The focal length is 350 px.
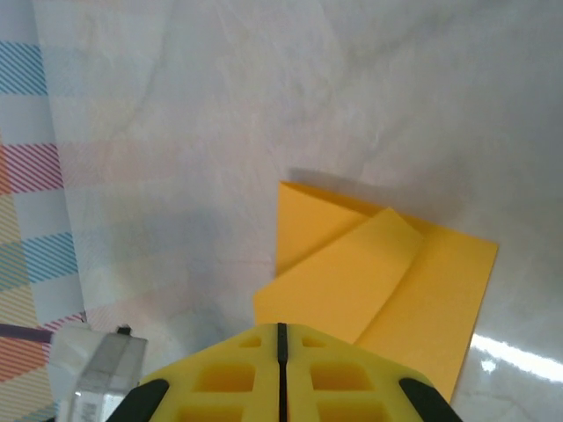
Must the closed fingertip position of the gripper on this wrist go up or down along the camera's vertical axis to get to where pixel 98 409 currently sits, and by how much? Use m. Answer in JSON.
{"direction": "down", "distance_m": 0.062}

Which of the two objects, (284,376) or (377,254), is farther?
(377,254)

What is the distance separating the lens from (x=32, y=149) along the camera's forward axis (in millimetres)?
631

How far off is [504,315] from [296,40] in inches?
5.15

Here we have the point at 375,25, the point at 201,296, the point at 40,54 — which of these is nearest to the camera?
the point at 375,25

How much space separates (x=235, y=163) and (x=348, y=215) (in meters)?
0.089

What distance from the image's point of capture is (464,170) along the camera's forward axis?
0.107 m

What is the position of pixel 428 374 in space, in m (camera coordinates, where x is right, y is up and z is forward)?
(0.055, -0.059, 0.124)

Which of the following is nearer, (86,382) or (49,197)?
(86,382)

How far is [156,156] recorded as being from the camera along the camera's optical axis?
0.286m

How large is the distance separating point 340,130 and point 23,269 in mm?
726

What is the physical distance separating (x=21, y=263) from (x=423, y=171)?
2.468ft

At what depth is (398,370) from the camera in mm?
65

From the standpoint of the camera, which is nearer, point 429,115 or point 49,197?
point 429,115

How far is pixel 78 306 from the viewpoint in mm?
714

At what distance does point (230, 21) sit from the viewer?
7.16 inches

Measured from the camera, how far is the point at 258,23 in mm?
166

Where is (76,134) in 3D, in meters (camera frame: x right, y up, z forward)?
(-0.287, 0.112, 0.489)

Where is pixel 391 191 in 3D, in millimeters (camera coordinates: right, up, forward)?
(42, 8, 127)

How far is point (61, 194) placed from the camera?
667 millimetres

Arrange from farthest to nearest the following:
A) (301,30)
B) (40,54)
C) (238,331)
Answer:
1. (40,54)
2. (238,331)
3. (301,30)

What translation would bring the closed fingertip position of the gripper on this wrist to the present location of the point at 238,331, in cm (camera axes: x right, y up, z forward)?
(-2.7, -4.5, 13.7)

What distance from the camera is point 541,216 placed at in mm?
94

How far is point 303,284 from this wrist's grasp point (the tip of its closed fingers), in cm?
6.0

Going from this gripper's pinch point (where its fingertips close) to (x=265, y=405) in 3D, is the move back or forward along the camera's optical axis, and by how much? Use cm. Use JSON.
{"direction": "back", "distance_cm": 3.7}

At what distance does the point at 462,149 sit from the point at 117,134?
1.100 feet

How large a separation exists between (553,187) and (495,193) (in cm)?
1.4
